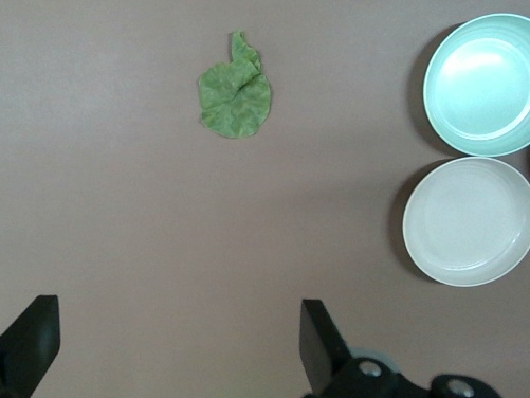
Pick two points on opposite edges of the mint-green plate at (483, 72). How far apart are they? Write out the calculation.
True size ≈ 19.3 cm
Opposite edges: (482, 16), (482, 155)
Size in the image = 155 − 16 = 139 px
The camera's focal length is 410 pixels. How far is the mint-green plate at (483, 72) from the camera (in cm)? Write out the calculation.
Distance = focal length × true size / size in the image = 410 × 19.3 / 139 = 56.9 cm
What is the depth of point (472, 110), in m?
0.591
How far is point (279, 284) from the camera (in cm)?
64.2
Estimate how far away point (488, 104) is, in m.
0.590
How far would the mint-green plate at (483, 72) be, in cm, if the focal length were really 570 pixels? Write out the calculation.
Distance = focal length × true size / size in the image = 570 × 19.3 / 139 = 79.1 cm
